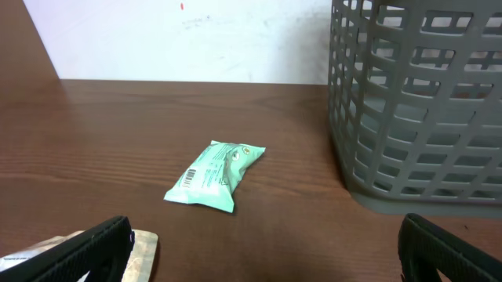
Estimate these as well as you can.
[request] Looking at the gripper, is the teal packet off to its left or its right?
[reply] left
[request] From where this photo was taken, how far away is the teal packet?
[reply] 29.3 cm
